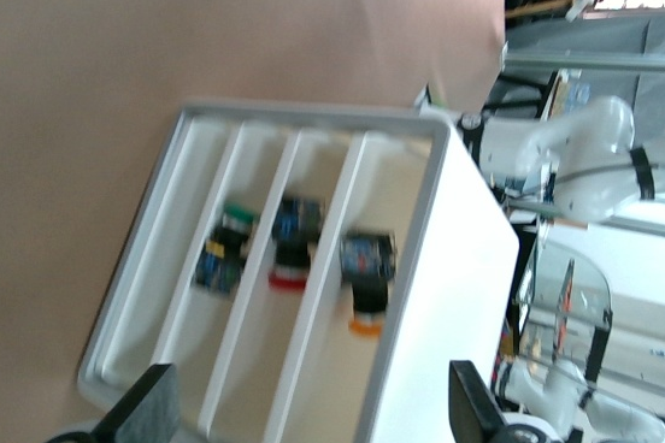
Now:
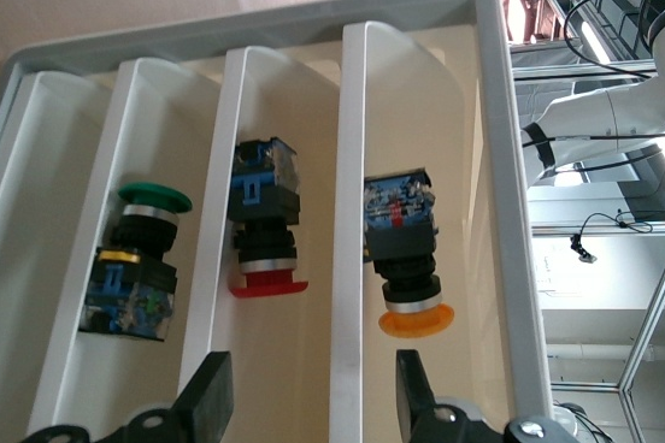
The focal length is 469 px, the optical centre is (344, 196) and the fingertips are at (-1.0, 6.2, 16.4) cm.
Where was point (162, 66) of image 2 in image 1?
[260, 127]
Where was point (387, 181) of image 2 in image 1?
[362, 238]
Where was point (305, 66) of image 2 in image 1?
[341, 143]
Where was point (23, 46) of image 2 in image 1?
[188, 100]
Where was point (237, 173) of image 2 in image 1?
[279, 217]
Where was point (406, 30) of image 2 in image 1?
[400, 136]
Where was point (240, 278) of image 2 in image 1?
[275, 274]
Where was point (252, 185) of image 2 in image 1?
[286, 225]
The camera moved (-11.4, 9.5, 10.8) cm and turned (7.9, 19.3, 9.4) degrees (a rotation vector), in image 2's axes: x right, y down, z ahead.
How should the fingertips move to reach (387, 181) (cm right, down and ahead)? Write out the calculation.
Same point in image 1: (362, 238)
Lens distortion: small
Without the rotation = (362, 238) rotated by (-7.9, -19.3, -9.4) degrees = (212, 318)
Shift in x = 212 - 387 = -175 px
Pixels from centre = 212 - 344 = -132 px
Depth = (focal length · move right - pixels from centre · move ahead) / shift = (469 · (-11.4) - (-132) · 10.8) / (-175) = (-5346.6 - (-1425.6)) / (-175) = -3921 / (-175) = 22.4 cm
Right of the camera = (x - centre x) · depth / focal length = (387 - 344) · 22.4 / 469 = 2.1 cm
Down from the camera = (y - centre y) · depth / focal length = (181 - 196) · 22.4 / 469 = -0.7 cm
From the fingertips = (right, down, depth) - fingertips = (2.1, -0.7, 22.4) - (-1.0, 6.2, 16.4) = (3.1, -6.9, 6.0) cm
Between the fingers? no
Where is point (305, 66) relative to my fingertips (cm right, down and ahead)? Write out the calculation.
Same point in image 1: (341, 143)
Lens distortion: small
Without the rotation = (341, 143) rotated by (-7.9, -19.3, -9.4) degrees = (173, 222)
Shift in y = 222 - 66 = 156 px
Pixels from centre = 222 - 196 = 26 px
Depth = (focal length · move down - pixels from centre · move ahead) / shift = (469 · 9.5 - 26 · 10.8) / 156 = (4455.5 - 280.8) / 156 = 4174.7 / 156 = 26.8 cm
Right of the camera = (x - centre x) · depth / focal length = (305 - 344) · 26.8 / 469 = -2.2 cm
Down from the camera = (y - centre y) · depth / focal length = (66 - 196) · 26.8 / 469 = -7.4 cm
From the fingertips = (right, down, depth) - fingertips = (-2.2, -7.4, 26.8) - (-1.0, 6.2, 16.4) = (-1.2, -13.6, 10.4) cm
Between the fingers? no
